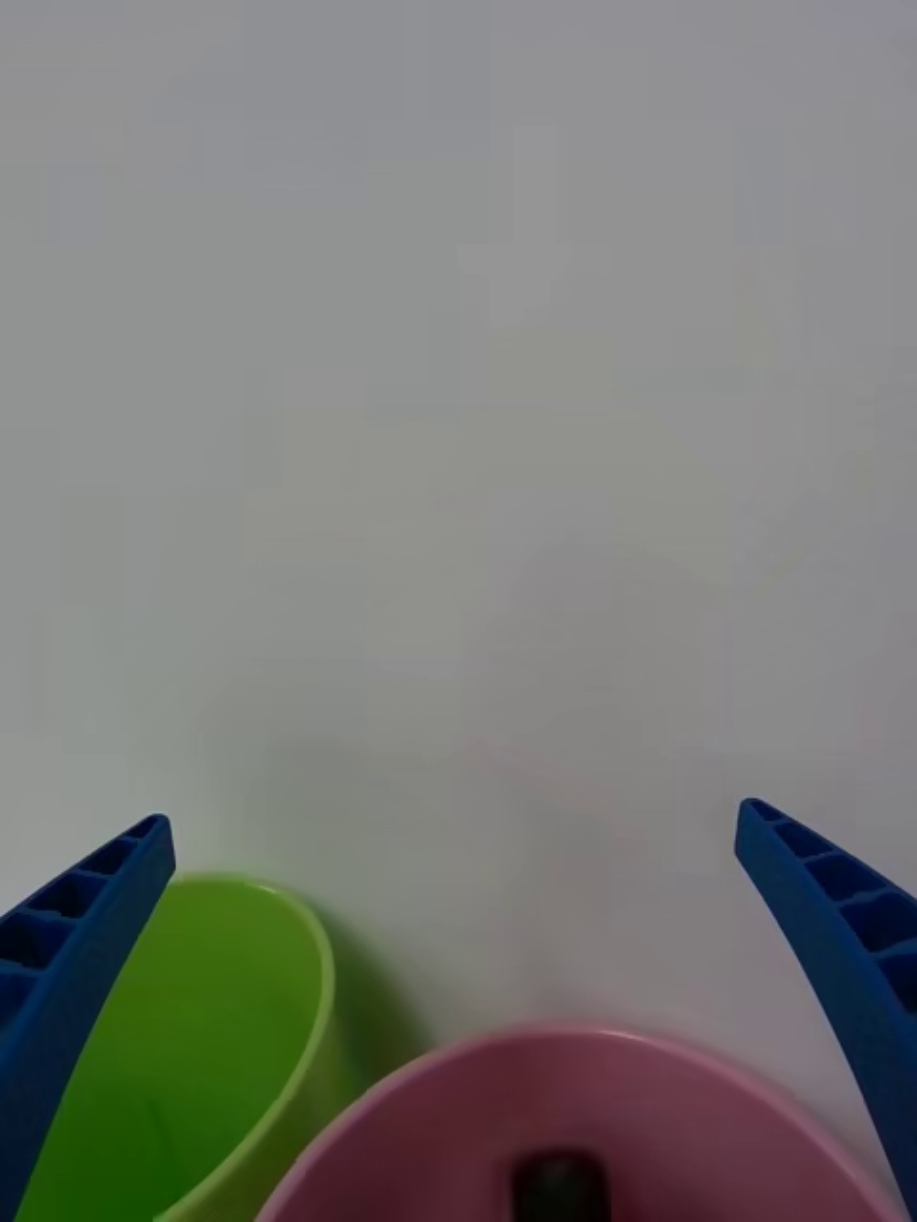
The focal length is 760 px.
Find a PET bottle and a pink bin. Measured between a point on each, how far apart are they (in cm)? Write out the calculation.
PET bottle: at (562, 1188), depth ≈ 23.6 cm
Pink bin: at (574, 1056), depth ≈ 23.0 cm
Difference in the image plane ≈ 4.6 cm
Depth difference = 23.6 - 23.0 = 0.6 cm
Straight-line distance = √(difference in the image plane² + depth difference²) = √(4.6² + 0.6²) = 4.6 cm
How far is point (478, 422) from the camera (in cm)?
20.3
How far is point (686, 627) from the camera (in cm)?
18.7
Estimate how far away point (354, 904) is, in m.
0.31
